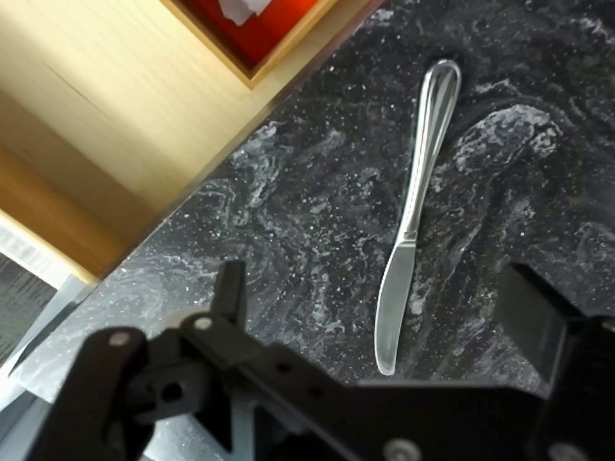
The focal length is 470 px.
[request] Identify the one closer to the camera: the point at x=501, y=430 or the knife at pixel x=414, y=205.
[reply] The point at x=501, y=430.
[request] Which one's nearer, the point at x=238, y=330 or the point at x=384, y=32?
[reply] The point at x=238, y=330.
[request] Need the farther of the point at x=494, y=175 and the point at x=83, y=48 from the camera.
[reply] The point at x=83, y=48.
